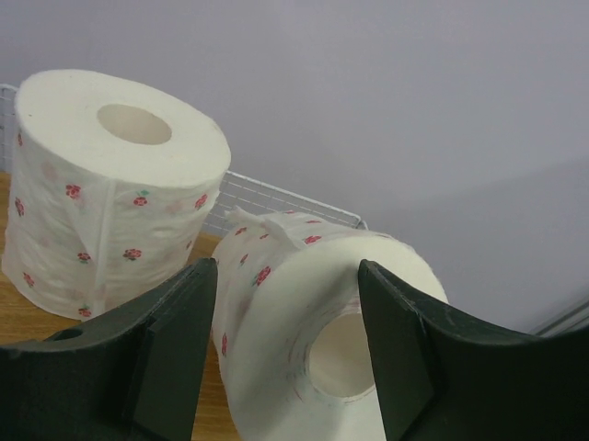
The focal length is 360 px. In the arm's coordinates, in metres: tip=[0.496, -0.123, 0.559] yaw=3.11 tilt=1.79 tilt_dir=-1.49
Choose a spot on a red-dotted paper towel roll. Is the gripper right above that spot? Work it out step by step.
Red-dotted paper towel roll: at (276, 303)
Spot straight below the gripper: (287, 266)
Offset right in the image ≈ -0.001 m
Offset up in the image ≈ -0.013 m
Image right, in the arm's axes = (cos(yaw), sin(yaw)) = (cos(3.11), sin(3.11)) = (-1.000, 0.032)
Image up, in the arm's axes = (-sin(yaw), cos(yaw)) = (-0.032, -1.000)
Move = offset right × image right + offset up × image up = -0.001 × (-1.000, 0.032) + (-0.013) × (-0.032, -1.000) = (0.001, 0.013) m
New position = tip + move = (0.496, -0.123) + (0.001, 0.013) = (0.497, -0.110) m
Length of the move = √(0.001² + 0.013²) = 0.013 m
Lined up (within 0.02 m)? 0.013 < 0.02, so yes
